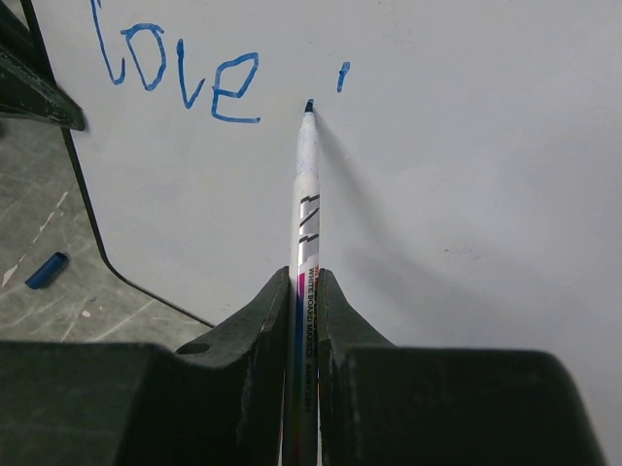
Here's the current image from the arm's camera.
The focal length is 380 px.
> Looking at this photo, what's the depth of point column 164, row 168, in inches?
8.6
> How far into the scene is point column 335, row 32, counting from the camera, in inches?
5.5
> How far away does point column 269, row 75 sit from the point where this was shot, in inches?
6.3
